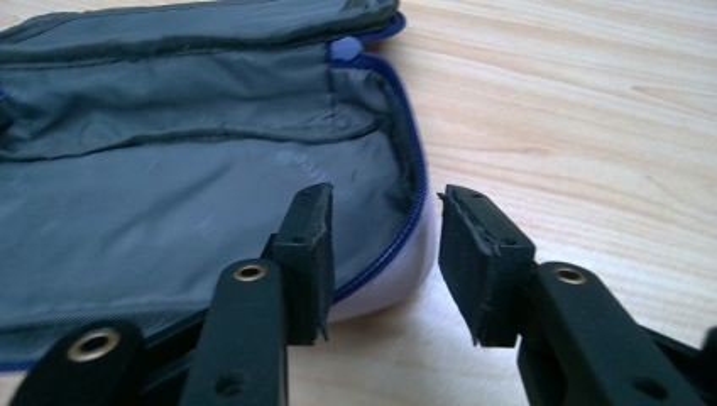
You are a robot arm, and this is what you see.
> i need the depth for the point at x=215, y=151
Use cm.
18.2cm
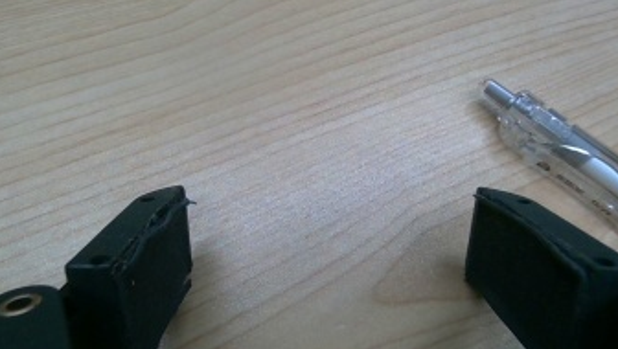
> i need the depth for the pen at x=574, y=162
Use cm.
11.6cm
